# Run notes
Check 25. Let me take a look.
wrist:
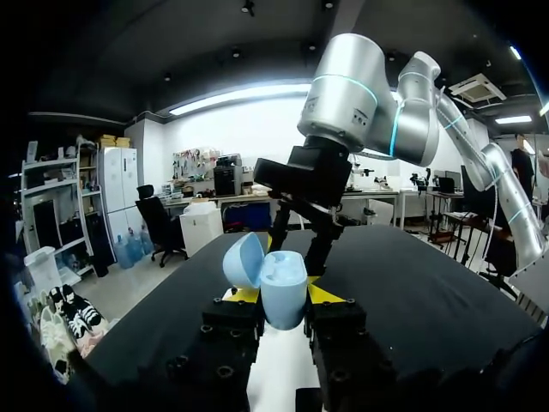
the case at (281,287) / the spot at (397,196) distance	2.66 m
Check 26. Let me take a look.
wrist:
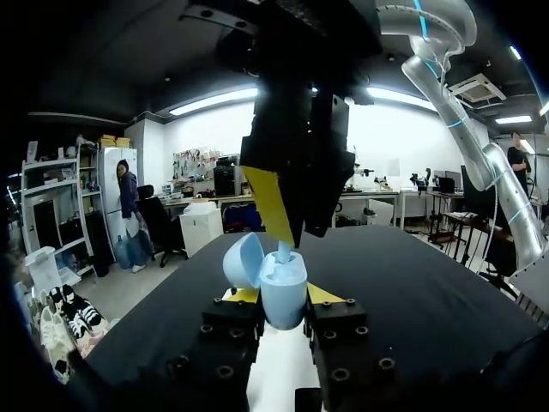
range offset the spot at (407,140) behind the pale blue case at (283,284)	2.57 m
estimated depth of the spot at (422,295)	0.22 m
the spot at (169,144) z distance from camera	3.03 m
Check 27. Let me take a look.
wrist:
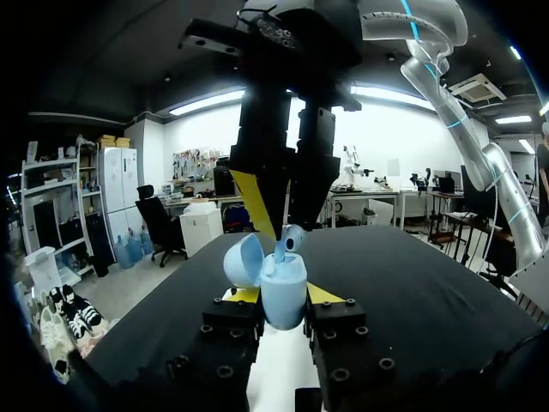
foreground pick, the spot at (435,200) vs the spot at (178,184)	the spot at (435,200)
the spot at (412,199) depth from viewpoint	2.97 m
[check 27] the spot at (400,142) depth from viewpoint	2.68 m
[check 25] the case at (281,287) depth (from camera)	0.09 m
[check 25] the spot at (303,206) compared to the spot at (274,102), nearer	the spot at (303,206)
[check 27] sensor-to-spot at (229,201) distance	2.79 m
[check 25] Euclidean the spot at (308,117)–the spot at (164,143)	4.17 m
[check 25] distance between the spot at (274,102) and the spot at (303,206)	3.33 m
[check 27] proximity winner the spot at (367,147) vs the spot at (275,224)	the spot at (275,224)
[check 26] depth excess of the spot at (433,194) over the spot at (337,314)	1.83 m
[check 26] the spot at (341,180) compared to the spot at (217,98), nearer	the spot at (341,180)
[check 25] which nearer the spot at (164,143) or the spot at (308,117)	the spot at (308,117)
